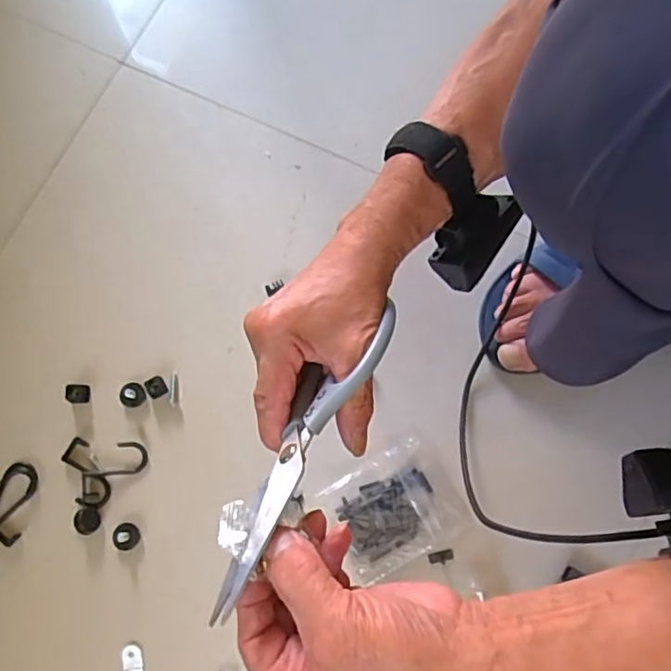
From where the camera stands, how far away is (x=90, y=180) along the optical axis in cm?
55.6

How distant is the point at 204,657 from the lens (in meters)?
0.47

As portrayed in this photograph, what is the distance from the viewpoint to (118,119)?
57.2cm

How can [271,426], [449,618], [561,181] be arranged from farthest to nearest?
[271,426]
[449,618]
[561,181]

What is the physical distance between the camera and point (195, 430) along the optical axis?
1.667ft

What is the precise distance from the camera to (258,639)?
0.29m

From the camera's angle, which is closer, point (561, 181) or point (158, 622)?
point (561, 181)

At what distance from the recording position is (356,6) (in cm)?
66.0

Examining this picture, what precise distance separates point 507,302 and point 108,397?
0.35m

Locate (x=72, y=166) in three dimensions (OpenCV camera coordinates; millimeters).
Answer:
(-242, -155, 557)

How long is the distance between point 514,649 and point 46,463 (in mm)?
397

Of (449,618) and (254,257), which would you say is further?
(254,257)

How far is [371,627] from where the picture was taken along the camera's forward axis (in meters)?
0.27

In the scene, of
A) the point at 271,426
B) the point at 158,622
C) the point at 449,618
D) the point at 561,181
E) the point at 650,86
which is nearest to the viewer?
the point at 650,86

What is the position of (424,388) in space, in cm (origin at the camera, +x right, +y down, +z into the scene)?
(7.5, 4.5, 51.7)

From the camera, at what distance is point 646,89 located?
15.2 centimetres

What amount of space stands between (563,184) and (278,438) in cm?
22.5

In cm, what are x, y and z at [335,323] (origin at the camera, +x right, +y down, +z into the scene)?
(0.0, -0.7, 34.9)

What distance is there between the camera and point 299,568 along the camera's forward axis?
0.28 meters

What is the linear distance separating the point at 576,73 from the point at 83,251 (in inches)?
18.82

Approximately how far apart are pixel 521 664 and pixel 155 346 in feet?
1.24

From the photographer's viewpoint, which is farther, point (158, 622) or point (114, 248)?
point (114, 248)

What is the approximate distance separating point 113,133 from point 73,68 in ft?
0.34
